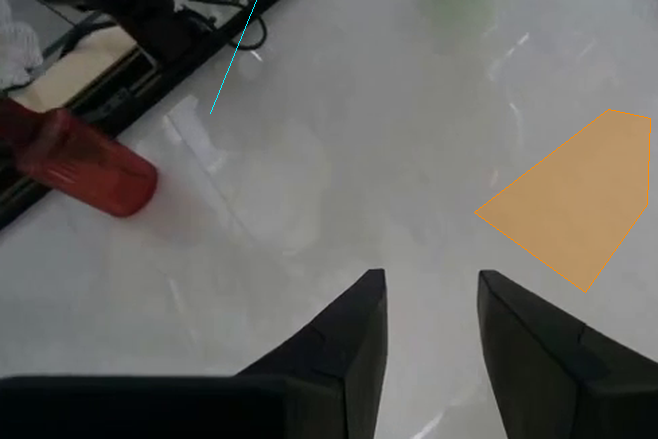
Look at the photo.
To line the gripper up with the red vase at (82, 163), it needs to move 25.6 centimetres to the left.
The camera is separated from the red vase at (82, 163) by 34.2 centimetres.
